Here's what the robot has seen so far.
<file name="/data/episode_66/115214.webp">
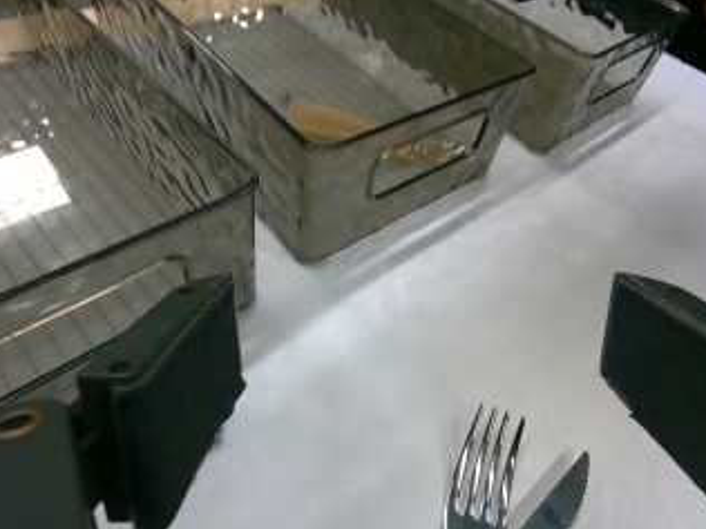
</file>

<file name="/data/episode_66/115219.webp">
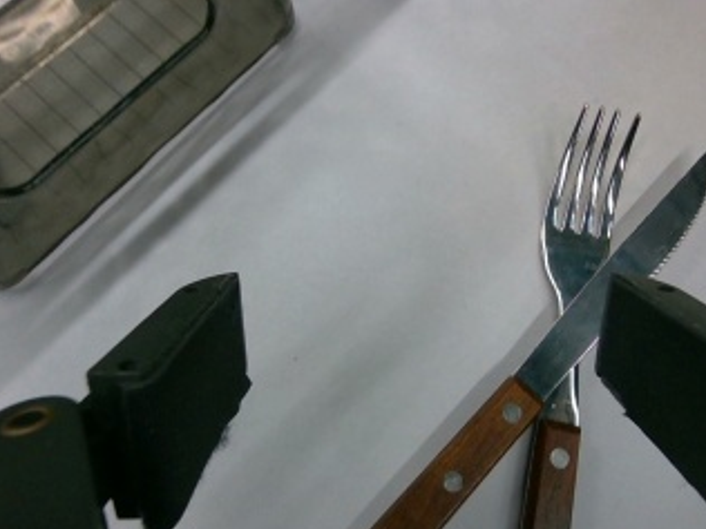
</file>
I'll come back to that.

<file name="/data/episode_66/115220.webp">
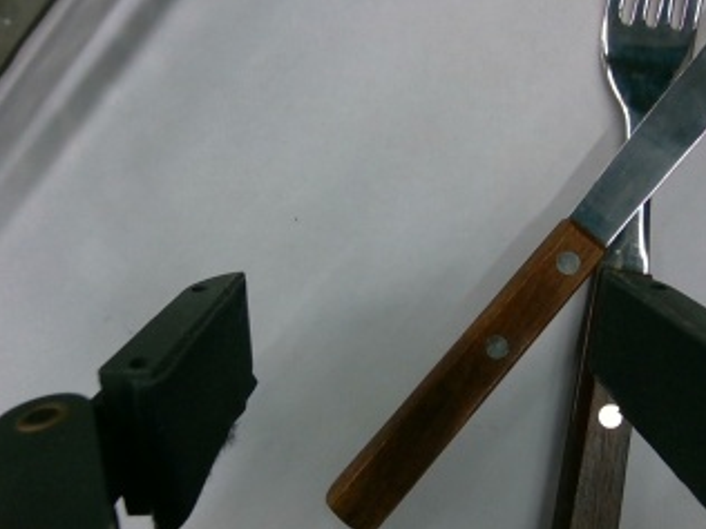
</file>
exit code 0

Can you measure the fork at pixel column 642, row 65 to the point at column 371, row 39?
Taking depth into account, the fork at pixel column 642, row 65 and the point at column 371, row 39 are 3 in apart.
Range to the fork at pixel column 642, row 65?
In this image, the depth of the fork at pixel column 642, row 65 is roughly 5 in.
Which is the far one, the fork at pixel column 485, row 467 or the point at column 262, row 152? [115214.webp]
Depth comparison of the fork at pixel column 485, row 467 and the point at column 262, row 152: the farther is the point at column 262, row 152.
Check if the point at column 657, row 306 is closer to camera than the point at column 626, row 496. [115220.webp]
Yes.
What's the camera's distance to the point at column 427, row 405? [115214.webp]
The depth at the point at column 427, row 405 is 8 in.
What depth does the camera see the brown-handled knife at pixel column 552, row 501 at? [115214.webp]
The depth at the brown-handled knife at pixel column 552, row 501 is 7 in.
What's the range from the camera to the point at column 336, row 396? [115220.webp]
The point at column 336, row 396 appears at a camera distance of 5 in.
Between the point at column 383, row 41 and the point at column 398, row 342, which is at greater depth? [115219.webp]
Of the two, the point at column 383, row 41 and the point at column 398, row 342, the farther is the point at column 383, row 41.
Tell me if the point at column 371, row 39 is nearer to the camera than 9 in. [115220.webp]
Yes.
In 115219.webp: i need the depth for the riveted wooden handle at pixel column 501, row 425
Along the camera's viewing axis, the riveted wooden handle at pixel column 501, row 425 is 6 in out.
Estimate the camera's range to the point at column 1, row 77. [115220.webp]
The depth at the point at column 1, row 77 is 5 in.
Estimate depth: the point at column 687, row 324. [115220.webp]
Along the camera's viewing axis, the point at column 687, row 324 is 3 in out.
